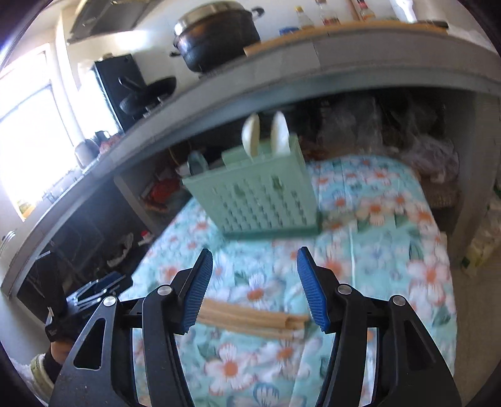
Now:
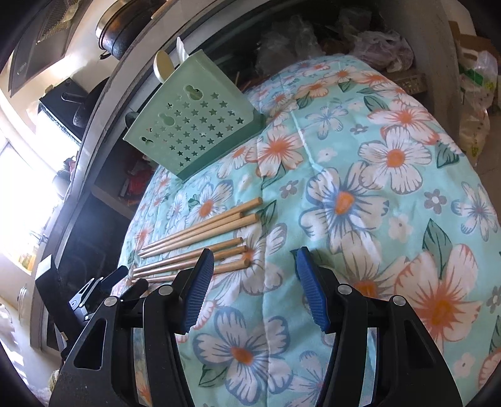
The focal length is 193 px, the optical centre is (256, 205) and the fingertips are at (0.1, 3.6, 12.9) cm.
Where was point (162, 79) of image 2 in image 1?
[250, 154]
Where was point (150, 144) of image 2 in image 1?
[210, 200]
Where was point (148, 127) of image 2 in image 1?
[215, 186]
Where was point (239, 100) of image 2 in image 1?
[312, 204]
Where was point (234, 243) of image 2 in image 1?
[279, 337]
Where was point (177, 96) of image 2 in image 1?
[259, 178]
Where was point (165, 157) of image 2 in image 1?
[218, 215]
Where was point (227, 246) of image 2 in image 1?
[271, 336]
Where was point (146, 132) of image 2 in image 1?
[211, 190]
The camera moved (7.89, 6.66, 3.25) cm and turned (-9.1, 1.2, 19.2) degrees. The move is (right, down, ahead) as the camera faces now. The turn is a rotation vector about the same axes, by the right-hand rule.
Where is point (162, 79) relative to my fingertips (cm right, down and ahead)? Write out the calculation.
Same point in image 1: (250, 154)
Lens distortion: too large to triangulate
Depth ≈ 18.2 cm
Right of the camera ≈ -11.7 cm
Down from the camera ≈ -15.9 cm
From the fingertips = (right, down, depth) - fingertips = (-11.7, -15.9, 18.2) - (0.1, 3.6, 12.9) = (-11.8, -19.5, 5.3) cm
Between the fingers? no
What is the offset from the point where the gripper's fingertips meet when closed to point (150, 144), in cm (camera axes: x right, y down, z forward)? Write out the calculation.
Same point in image 1: (210, 200)
Lens distortion: too large to triangulate
Depth ≈ 25.4 cm
Right of the camera ≈ -16.2 cm
Down from the camera ≈ -9.5 cm
From the fingertips = (right, down, depth) - fingertips = (-16.2, -9.5, 25.4) - (0.1, 3.6, 12.9) = (-16.3, -13.1, 12.5) cm
Between the fingers? no
